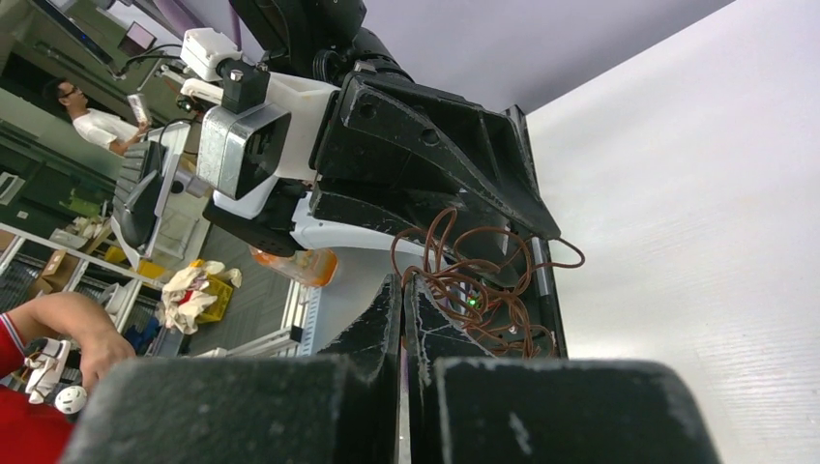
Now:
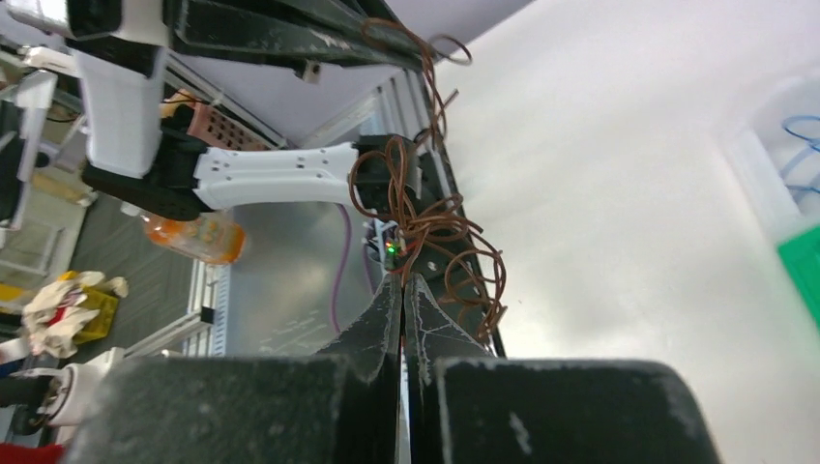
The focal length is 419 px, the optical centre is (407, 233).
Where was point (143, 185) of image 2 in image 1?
[251, 225]
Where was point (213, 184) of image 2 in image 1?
[307, 228]
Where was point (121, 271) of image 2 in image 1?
[237, 263]
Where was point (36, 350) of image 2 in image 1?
[168, 323]
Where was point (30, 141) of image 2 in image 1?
[166, 178]
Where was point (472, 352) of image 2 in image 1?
on the gripper
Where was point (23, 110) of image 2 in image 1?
[166, 150]
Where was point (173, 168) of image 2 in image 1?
[277, 211]
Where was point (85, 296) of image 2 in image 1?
[208, 283]
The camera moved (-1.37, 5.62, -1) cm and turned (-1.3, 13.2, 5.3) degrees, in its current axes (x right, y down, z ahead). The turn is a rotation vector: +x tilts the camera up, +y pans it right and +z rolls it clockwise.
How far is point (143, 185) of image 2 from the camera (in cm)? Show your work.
In image 1: (251, 225)
Lens distortion: small
Without the rotation = (251, 225) rotated by (1.3, -13.2, -5.3) degrees = (128, 235)
Parallax in y = 235 - 185 = 50 px
Pixels from centre = 235 - 233 = 2 px
Depth = (focal length × move down - pixels from centre × move ahead) / parallax = (419 × 5.62 - 2 × (-1)) / 50 = (2354.78 - (-2)) / 50 = 2356.78 / 50 = 47.1 cm
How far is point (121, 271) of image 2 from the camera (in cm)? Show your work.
In image 1: (237, 263)
Lens distortion: small
Without the rotation = (237, 263) rotated by (1.3, -13.2, -5.3) degrees = (115, 279)
Parallax in y = 279 - 271 = 8 px, too small to triangulate
Estimated depth ≈ 284.5 cm
